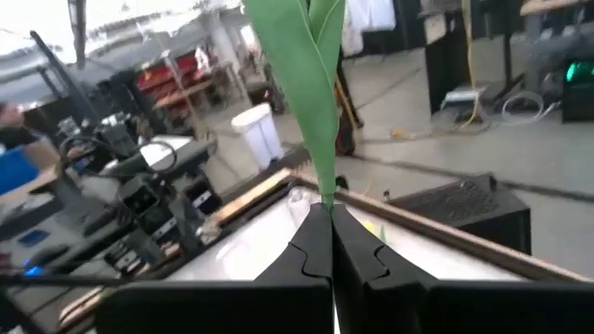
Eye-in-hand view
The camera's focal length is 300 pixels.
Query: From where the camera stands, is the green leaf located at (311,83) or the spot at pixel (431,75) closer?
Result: The green leaf located at (311,83).
